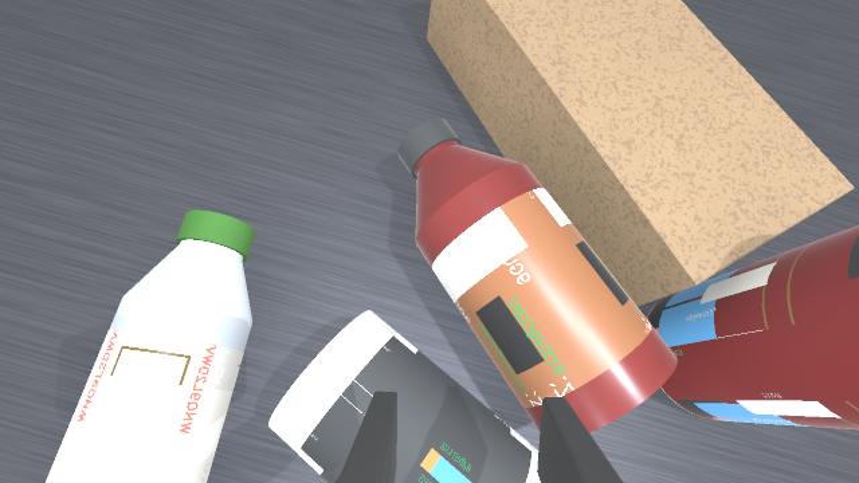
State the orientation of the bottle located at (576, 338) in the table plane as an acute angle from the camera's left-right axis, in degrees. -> 57
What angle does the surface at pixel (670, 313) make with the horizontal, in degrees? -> 90
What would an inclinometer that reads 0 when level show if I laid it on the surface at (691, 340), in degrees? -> 90
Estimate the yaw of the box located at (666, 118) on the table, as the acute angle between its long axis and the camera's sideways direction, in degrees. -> 62
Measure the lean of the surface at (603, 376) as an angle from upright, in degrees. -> 71
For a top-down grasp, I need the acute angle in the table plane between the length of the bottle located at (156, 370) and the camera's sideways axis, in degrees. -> 83
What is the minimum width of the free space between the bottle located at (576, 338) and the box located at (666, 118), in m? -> 0.01
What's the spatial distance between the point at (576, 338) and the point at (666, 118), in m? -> 0.11
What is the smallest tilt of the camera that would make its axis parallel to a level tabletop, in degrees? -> 68
